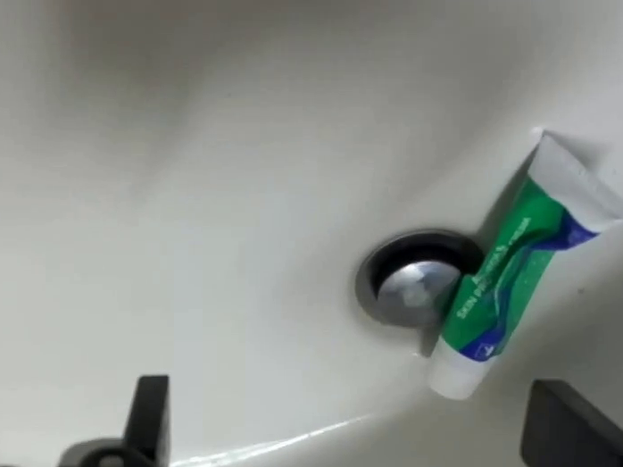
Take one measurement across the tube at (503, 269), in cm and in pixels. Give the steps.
Actual size ~ 8.8 cm
Edges: (435, 348), (589, 172)
Apparent size = sqrt((589 - 435)**2 + (348 - 172)**2) = 234 px
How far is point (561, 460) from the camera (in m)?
0.144
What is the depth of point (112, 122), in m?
0.218
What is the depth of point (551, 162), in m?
0.216
